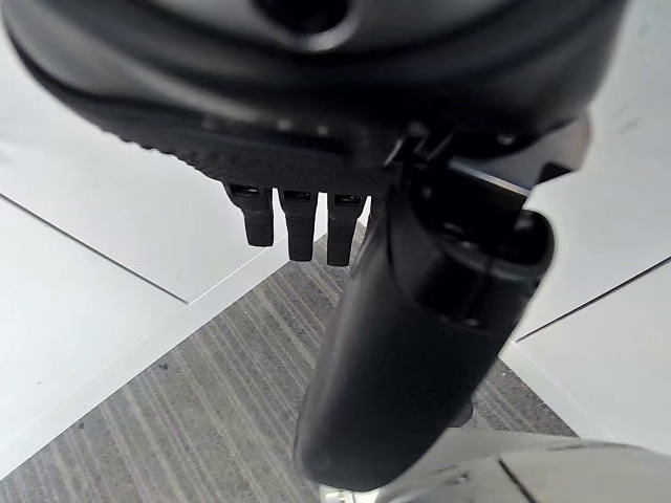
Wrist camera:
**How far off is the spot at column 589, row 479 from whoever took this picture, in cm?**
9.1 cm

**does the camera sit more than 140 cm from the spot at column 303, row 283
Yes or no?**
no

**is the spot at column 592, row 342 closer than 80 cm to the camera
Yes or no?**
yes

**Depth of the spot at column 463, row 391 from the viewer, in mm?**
63 mm

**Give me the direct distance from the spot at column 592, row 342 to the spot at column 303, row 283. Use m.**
0.542 m

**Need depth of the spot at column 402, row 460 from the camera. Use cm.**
7.4 cm

